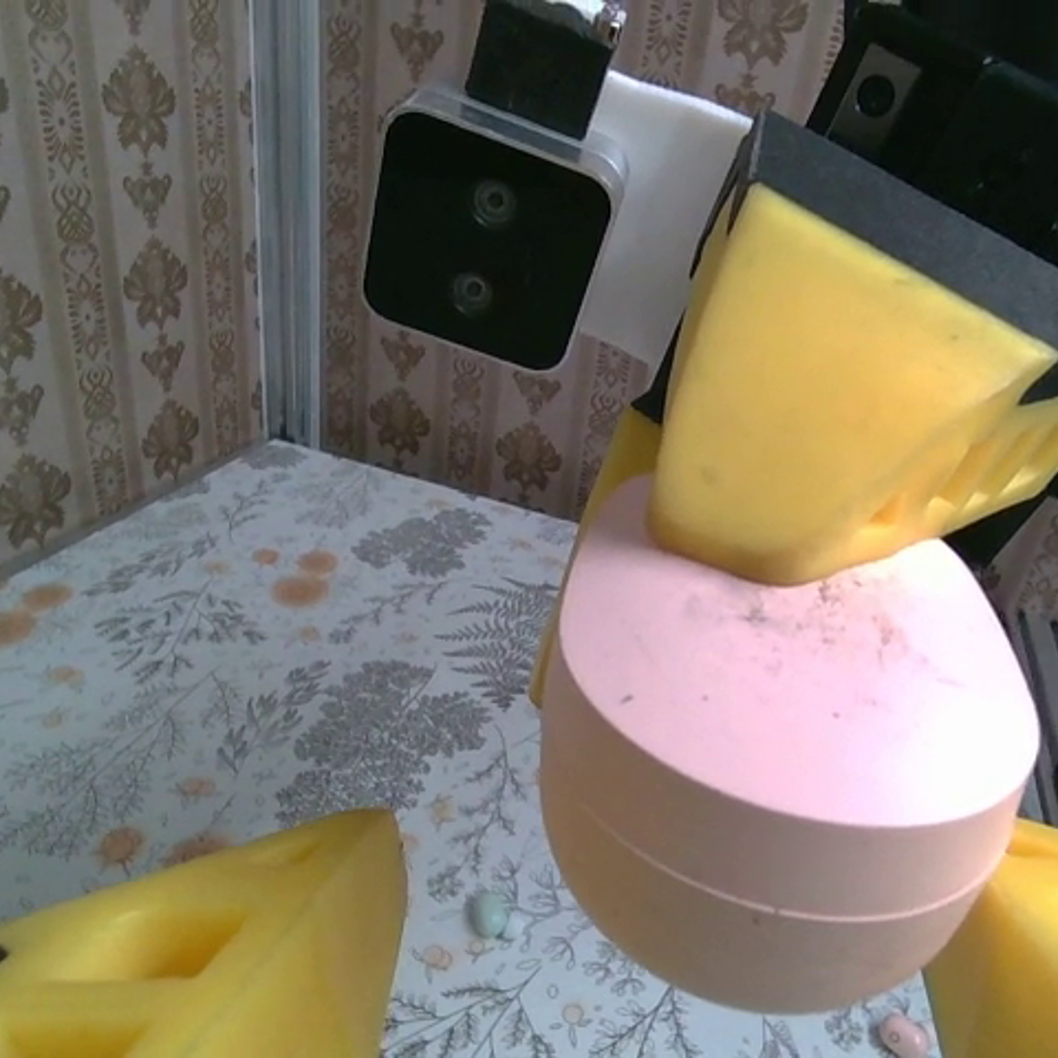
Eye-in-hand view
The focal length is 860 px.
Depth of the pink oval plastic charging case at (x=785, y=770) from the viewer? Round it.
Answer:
Somewhere near 6 centimetres.
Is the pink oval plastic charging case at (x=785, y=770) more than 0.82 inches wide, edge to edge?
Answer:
yes
